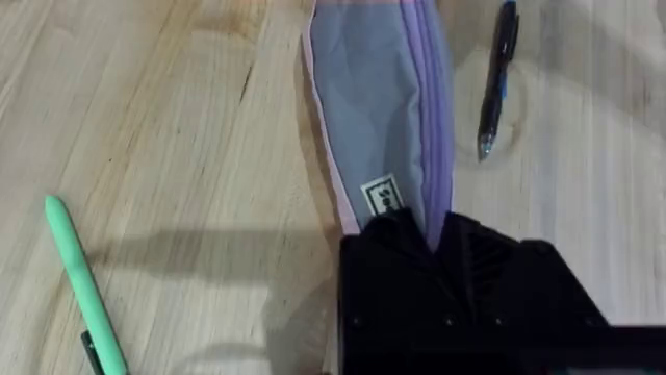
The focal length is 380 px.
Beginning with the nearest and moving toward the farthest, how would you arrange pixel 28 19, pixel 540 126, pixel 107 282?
pixel 107 282 < pixel 28 19 < pixel 540 126

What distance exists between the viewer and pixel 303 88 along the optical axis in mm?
278

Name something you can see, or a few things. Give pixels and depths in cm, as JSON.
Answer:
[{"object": "dark pen", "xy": [495, 77], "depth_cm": 30.7}, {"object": "bag", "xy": [380, 94], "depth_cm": 19.7}]

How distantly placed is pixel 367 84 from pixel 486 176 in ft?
0.462

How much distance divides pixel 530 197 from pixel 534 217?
1.5 centimetres

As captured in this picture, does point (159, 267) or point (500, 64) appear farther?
point (500, 64)

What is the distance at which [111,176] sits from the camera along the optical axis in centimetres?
24.0

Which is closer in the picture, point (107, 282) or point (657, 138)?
point (107, 282)

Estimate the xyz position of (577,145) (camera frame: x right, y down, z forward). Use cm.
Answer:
(20.3, -3.8, 31.2)

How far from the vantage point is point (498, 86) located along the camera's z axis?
0.303 metres

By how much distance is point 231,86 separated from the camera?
26.8 centimetres

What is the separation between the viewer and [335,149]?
8.54 inches

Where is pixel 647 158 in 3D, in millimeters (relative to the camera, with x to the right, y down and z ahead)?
(270, -28, 322)

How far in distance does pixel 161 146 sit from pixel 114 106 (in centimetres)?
4.1

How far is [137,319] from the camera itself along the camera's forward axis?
0.738 feet

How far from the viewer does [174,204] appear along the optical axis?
243mm

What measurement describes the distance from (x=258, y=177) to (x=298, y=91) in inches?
2.81

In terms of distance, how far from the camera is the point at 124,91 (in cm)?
25.4
